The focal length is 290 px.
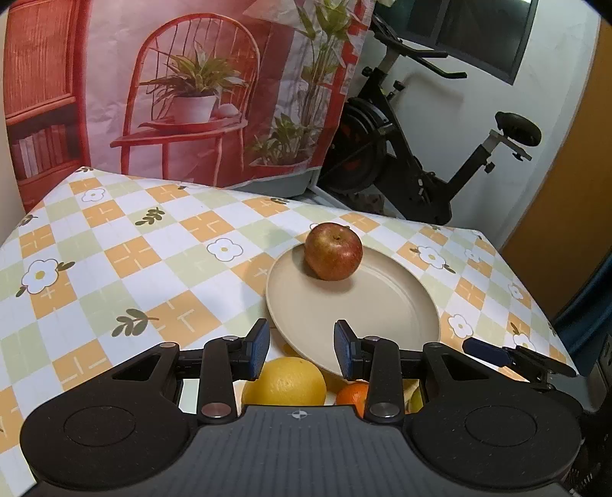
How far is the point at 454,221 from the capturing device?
4.495ft

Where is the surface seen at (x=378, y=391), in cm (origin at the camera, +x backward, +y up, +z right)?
(-6.9, -3.6, 2.1)

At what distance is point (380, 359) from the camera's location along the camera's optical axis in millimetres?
89

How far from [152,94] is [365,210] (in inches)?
45.82

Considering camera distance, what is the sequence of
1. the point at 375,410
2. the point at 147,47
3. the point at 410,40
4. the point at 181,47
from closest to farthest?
1. the point at 375,410
2. the point at 147,47
3. the point at 181,47
4. the point at 410,40

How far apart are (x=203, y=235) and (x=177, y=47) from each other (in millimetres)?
571

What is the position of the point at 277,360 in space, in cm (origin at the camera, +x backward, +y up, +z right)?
(-20.0, -7.4, -1.6)

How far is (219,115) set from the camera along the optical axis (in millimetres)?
781

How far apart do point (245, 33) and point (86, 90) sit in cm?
47.0

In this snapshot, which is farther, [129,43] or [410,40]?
[410,40]

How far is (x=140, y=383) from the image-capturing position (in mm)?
66

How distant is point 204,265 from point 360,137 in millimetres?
1155

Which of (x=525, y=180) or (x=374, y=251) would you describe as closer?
(x=374, y=251)

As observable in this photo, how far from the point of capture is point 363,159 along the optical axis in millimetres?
1297

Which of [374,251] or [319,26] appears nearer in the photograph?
[374,251]

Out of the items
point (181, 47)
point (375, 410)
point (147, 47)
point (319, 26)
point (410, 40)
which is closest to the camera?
point (375, 410)

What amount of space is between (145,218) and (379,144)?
1.133 m

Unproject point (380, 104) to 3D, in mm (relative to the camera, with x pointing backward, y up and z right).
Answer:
(-1138, 706, 368)

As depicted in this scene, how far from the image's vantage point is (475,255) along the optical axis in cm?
49.6

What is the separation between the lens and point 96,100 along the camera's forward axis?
47.1cm

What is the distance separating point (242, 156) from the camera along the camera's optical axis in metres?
0.966

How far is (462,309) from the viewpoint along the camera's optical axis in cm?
36.1

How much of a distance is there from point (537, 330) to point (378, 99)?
3.763ft
